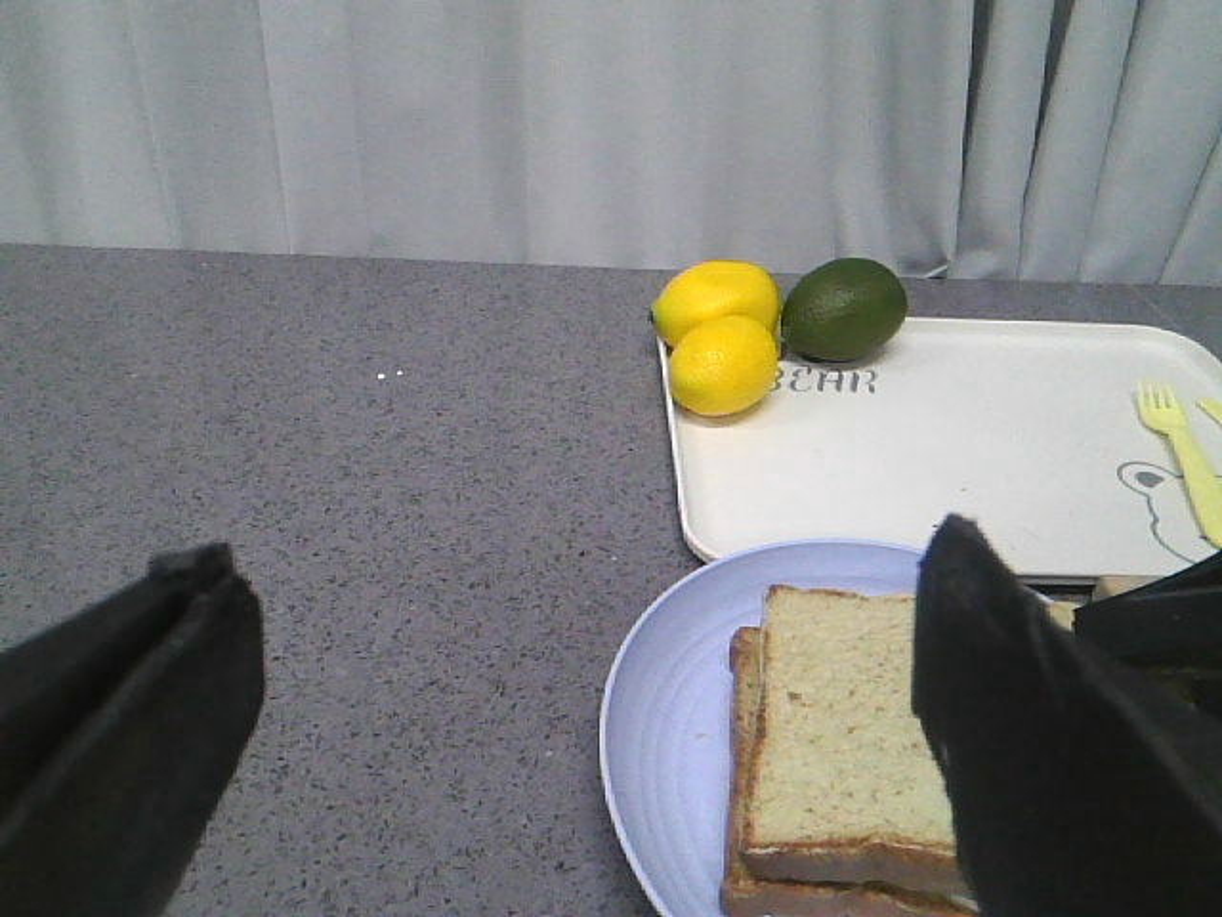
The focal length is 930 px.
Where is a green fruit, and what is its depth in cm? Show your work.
Pixel: (844, 308)
Endpoints: (781, 311), (907, 311)
Size in the image = 907 - 781 = 126 px
Real size ≈ 8.0 cm
Depth = focal length · real size / size in the image = 930 · 8.0 / 126 = 59.0 cm
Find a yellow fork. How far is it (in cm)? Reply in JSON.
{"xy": [1184, 449], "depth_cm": 55.8}
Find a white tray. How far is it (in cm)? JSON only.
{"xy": [955, 440], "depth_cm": 56.6}
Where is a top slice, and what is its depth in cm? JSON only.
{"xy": [850, 726], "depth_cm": 34.9}
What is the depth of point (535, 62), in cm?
66.6
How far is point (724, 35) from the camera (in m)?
0.66
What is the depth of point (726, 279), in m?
0.60
